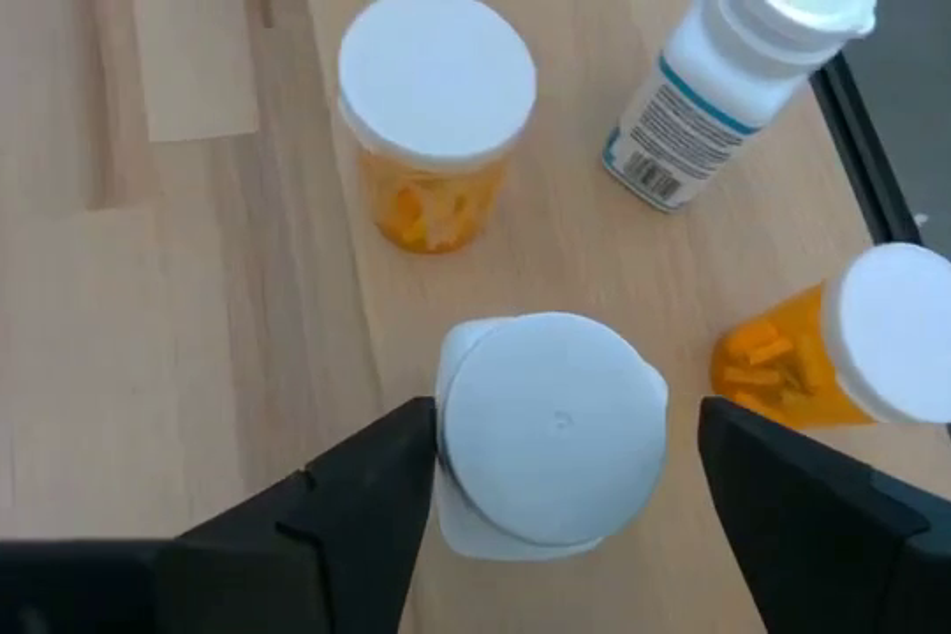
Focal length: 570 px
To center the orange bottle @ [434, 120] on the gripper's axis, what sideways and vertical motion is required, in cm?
3.0 to the left, 5.2 up
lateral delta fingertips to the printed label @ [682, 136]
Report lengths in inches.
1.5 to the right
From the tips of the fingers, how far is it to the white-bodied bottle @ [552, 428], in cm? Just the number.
1.6
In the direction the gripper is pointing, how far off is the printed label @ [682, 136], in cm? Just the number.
8.4
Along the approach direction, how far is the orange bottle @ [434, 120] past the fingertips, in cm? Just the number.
3.8
